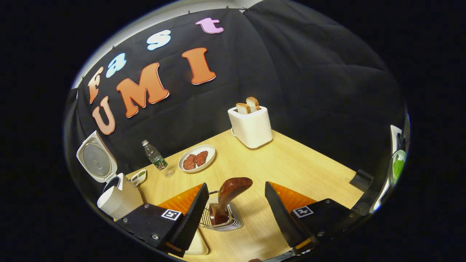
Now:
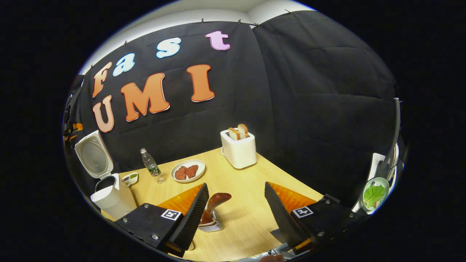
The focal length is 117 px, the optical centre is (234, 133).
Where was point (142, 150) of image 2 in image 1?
[144, 142]
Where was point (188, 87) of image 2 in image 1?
[186, 71]
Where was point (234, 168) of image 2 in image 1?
[248, 148]
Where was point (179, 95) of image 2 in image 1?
[177, 81]
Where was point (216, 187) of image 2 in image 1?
[230, 173]
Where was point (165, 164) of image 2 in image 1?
[173, 156]
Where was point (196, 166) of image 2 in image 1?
[205, 152]
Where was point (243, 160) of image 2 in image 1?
[257, 137]
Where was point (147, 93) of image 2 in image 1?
[143, 84]
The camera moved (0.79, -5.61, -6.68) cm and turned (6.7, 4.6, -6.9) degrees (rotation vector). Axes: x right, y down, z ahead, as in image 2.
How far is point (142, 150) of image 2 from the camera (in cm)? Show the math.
Same point in image 1: (144, 142)
Lens distortion: too large to triangulate
Depth by eye ≈ 42.1 cm
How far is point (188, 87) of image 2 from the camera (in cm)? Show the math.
Same point in image 1: (186, 71)
Lens distortion: too large to triangulate
Depth by eye ≈ 69.1 cm
